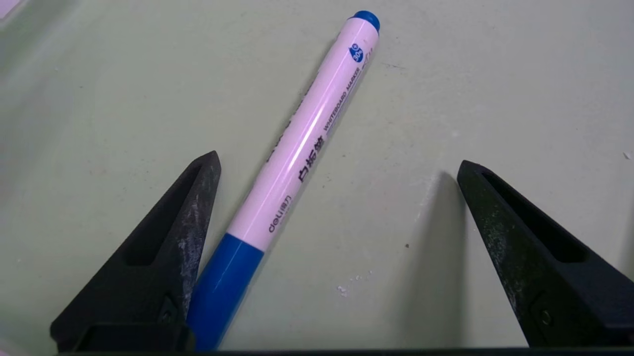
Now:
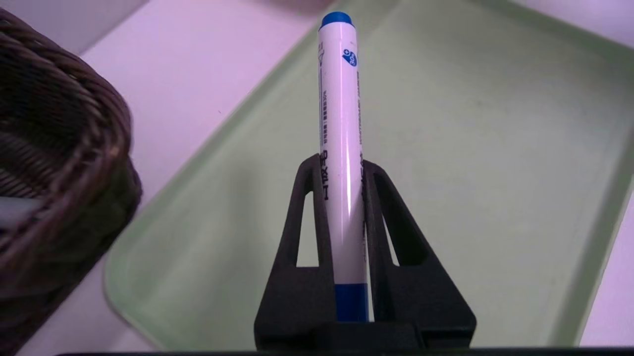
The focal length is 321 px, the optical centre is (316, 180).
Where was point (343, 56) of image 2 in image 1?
moved
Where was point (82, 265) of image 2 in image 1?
out of view
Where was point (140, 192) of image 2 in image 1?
out of view
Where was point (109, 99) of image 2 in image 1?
out of view
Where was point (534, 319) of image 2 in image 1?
[632, 188]
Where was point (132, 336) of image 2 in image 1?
out of view
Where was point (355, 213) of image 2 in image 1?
moved
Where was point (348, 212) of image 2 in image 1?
moved
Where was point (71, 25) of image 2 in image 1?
out of view
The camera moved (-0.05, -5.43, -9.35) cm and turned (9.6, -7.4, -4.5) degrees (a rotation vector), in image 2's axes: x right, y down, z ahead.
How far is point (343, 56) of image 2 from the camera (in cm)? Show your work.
Same point in image 1: it moved, so can't triangulate
Depth by eye ≈ 12.6 cm
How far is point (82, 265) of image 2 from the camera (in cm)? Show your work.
Same point in image 1: out of view, so can't triangulate
Depth by eye ≈ 19.9 cm
